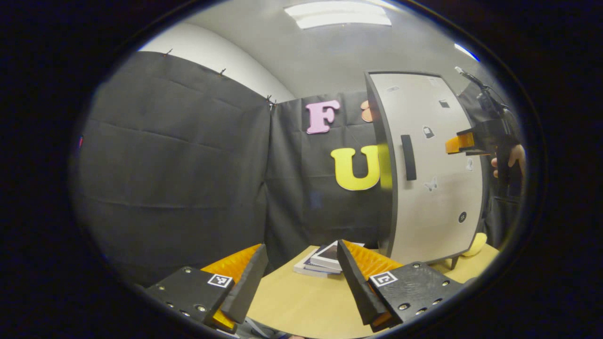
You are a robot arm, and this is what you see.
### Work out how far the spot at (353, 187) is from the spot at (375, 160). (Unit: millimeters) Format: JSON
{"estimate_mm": 243}

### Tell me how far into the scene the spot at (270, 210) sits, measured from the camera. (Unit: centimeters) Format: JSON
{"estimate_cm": 107.1}

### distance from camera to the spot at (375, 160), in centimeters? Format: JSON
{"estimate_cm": 89.1}

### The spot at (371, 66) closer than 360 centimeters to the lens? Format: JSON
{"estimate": true}

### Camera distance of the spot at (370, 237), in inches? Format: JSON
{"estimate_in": 32.6}

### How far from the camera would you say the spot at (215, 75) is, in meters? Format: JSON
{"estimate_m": 0.731}

